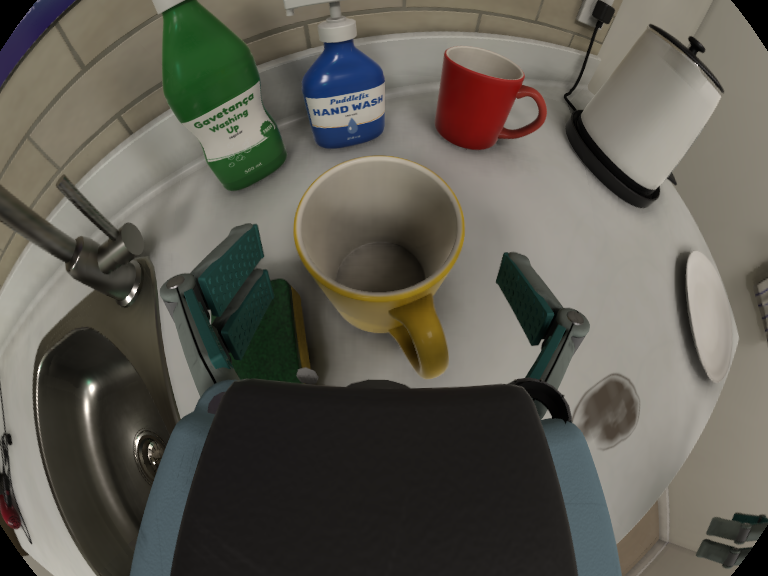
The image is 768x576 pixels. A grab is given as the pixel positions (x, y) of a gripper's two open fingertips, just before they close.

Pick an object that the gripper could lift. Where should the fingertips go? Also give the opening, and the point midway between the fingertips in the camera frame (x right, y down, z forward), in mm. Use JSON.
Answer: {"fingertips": [[296, 263], [461, 279]], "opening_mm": 90, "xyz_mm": [-3, -9, 142]}

